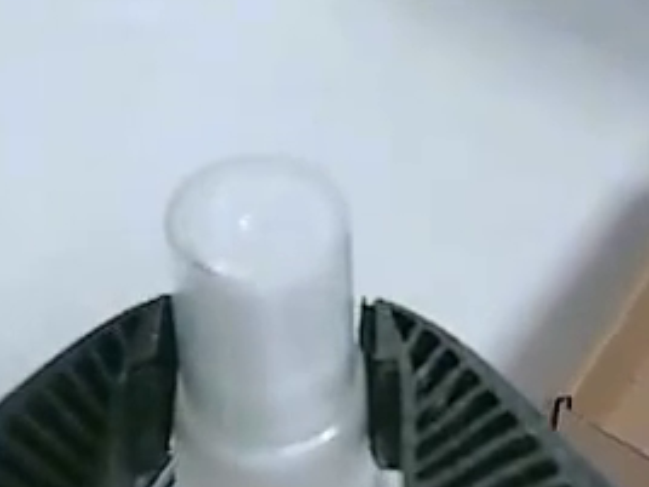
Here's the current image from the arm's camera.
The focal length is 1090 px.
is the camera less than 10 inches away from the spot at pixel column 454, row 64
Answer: no
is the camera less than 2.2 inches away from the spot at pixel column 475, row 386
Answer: no
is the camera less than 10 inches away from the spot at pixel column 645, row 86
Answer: no
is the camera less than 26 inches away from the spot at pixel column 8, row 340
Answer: yes
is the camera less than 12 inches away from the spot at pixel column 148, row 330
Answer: yes
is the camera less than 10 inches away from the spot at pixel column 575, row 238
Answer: no
